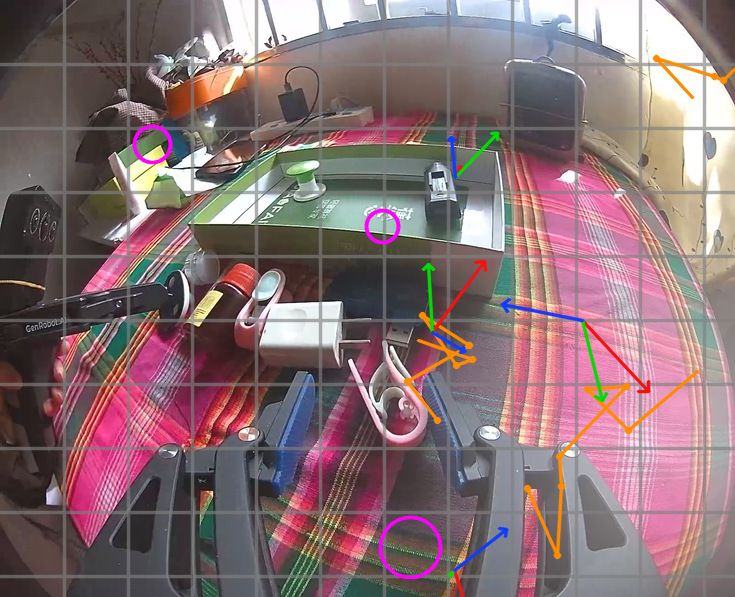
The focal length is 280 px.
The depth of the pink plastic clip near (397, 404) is 12 centimeters.
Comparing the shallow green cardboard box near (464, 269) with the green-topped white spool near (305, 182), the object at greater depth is the green-topped white spool.
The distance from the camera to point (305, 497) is 10 centimeters.
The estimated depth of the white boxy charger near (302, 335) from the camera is 13 centimeters.
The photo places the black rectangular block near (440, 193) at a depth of 19 centimeters.
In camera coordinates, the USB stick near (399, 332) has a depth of 14 centimeters.
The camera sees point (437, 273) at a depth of 15 centimeters.
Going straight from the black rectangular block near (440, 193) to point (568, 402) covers 16 centimeters.
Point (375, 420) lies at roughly 11 centimeters from the camera.
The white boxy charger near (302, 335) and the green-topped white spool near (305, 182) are 18 centimeters apart.
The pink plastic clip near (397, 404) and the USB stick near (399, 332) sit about 4 centimeters from each other.
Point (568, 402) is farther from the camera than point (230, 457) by 4 centimeters.
